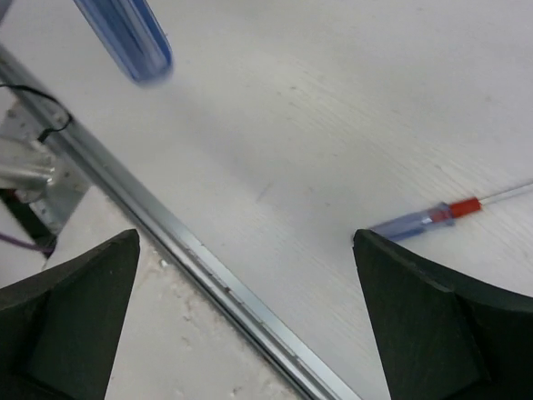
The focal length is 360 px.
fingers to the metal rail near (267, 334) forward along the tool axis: 39 millimeters.
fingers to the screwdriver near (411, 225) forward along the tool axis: 93 millimeters.
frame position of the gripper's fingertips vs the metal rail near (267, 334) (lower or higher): Higher.
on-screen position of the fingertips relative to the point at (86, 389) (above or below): Above.
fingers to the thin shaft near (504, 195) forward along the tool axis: 97 millimeters.
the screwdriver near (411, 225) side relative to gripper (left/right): Right.
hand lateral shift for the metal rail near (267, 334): 20 millimeters to the right.
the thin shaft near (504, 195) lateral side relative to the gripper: Right.
